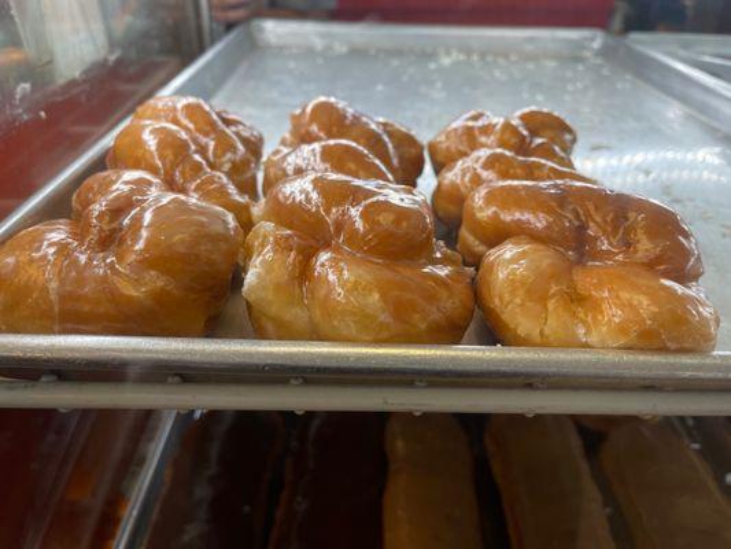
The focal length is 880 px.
* **the glazed donut near (584, 269) camera distance:** 33 cm.
